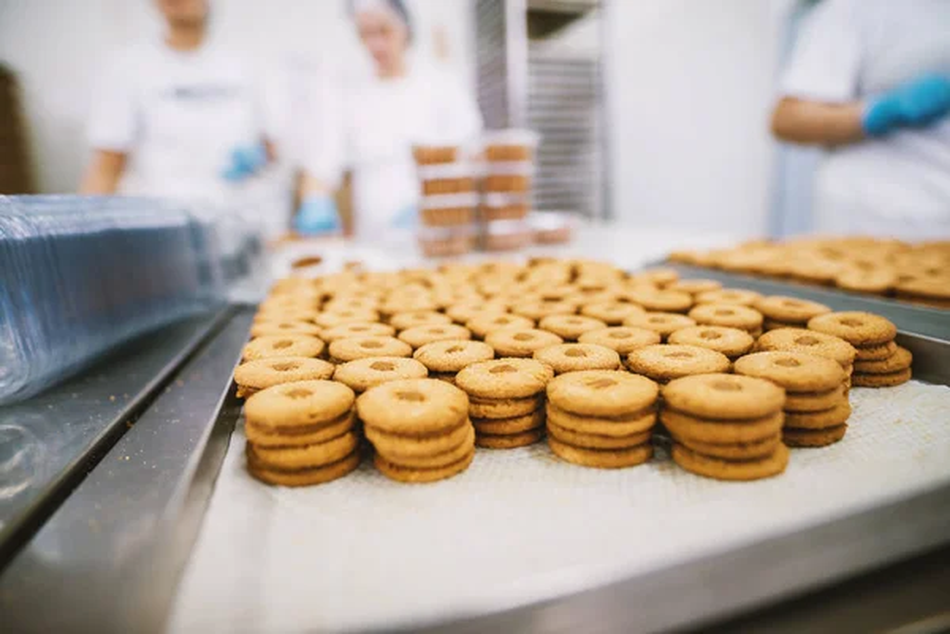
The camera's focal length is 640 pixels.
what depth is the stack of cookie near (725,425) at -> 323 millimeters
Could you estimate how far the point at (46,259) is from the camera? -> 446 millimeters
What's the depth of the cookie near (721,428) in this frame? -> 323 millimeters
Estimate depth: the round cookie near (732,466). -> 322 millimeters
